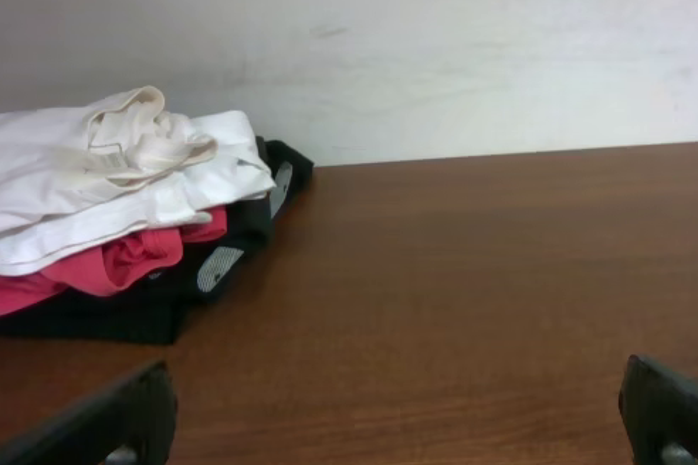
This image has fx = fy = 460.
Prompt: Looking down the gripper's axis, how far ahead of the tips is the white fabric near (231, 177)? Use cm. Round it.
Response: About 29 centimeters

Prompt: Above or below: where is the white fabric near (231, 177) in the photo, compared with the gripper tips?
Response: Above

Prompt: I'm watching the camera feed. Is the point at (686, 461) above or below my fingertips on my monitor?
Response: Below

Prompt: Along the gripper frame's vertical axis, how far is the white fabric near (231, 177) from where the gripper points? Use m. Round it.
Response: 0.07 meters down

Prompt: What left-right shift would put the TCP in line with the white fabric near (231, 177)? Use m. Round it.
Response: 0.14 meters to the left

